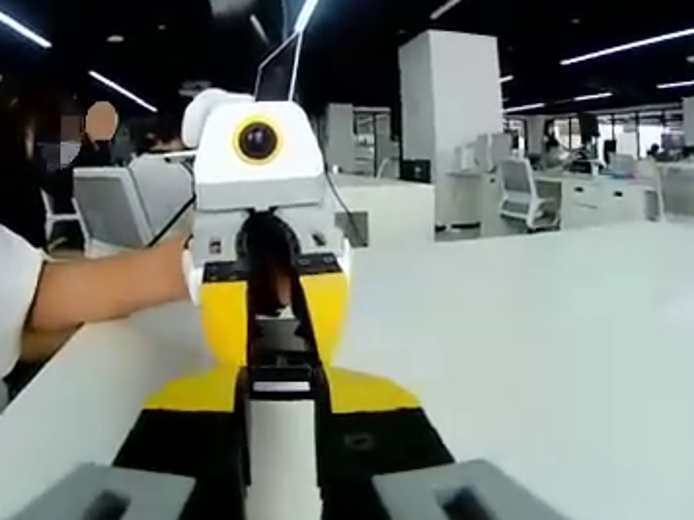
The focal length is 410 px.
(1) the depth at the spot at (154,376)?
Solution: The spot at (154,376) lies at roughly 269 mm from the camera.
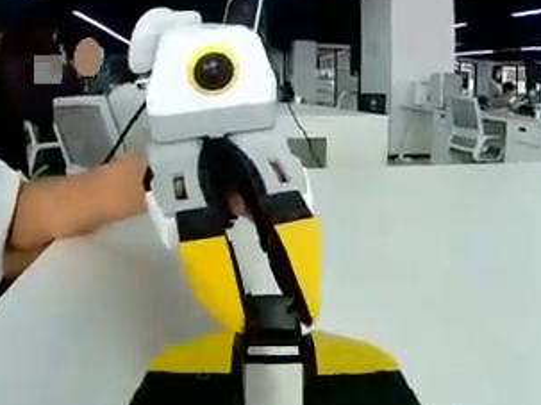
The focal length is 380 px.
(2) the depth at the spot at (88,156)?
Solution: The spot at (88,156) lies at roughly 1475 mm from the camera.
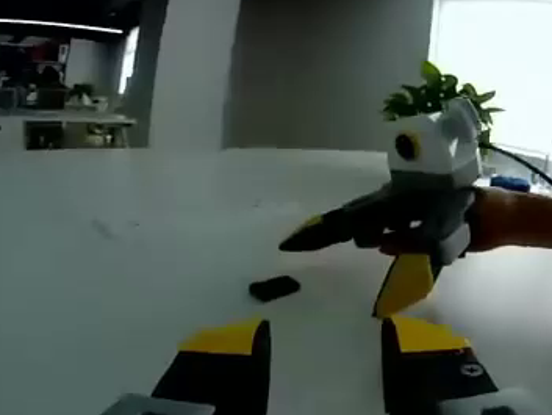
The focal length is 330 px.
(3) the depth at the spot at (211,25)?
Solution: The spot at (211,25) lies at roughly 3333 mm from the camera.
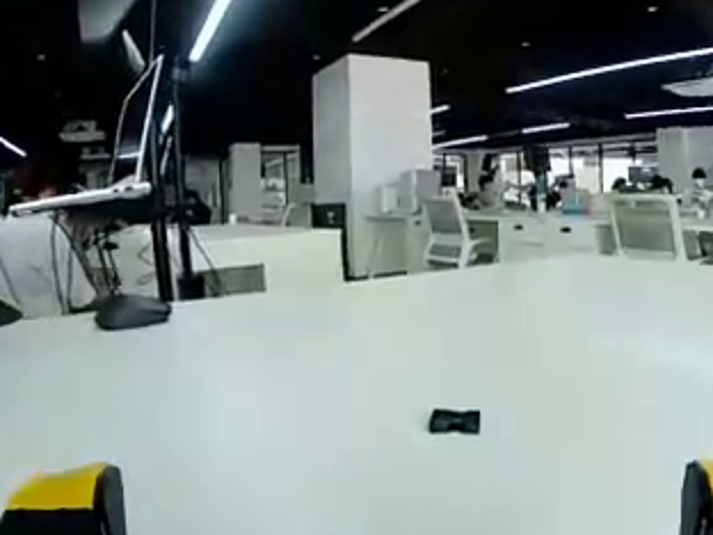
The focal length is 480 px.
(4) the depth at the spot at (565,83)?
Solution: The spot at (565,83) lies at roughly 5108 mm from the camera.
